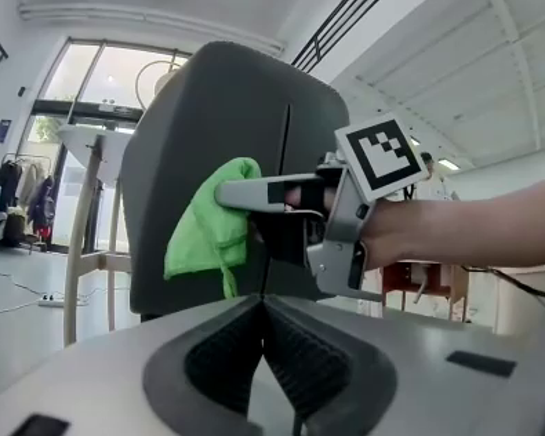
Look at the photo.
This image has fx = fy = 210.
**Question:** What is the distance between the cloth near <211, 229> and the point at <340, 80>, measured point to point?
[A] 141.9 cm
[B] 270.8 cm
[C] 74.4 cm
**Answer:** B

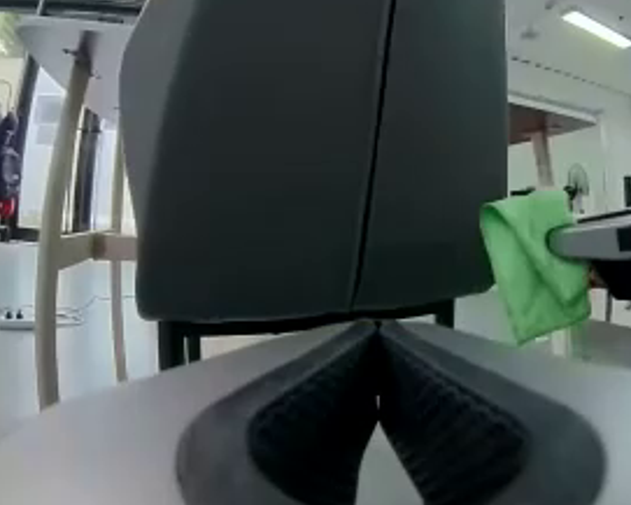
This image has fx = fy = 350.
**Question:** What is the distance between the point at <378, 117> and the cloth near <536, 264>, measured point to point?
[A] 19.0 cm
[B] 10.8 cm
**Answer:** A

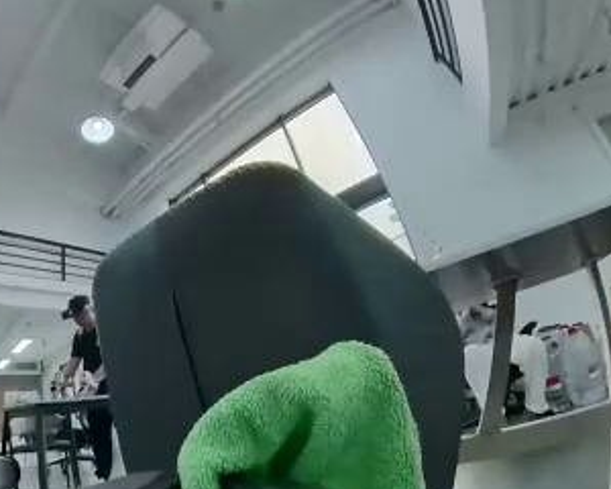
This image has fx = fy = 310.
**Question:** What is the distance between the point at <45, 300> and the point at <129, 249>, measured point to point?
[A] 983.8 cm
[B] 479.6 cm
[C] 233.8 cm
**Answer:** B

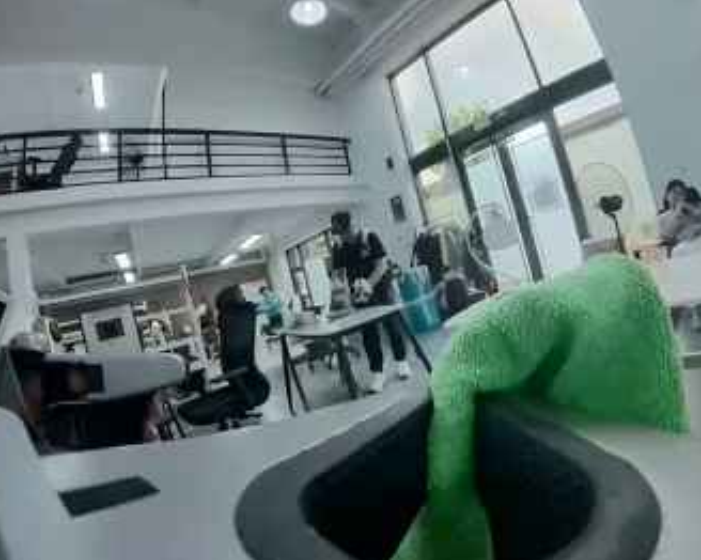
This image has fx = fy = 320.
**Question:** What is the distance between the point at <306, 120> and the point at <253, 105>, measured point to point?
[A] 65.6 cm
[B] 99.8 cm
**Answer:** B

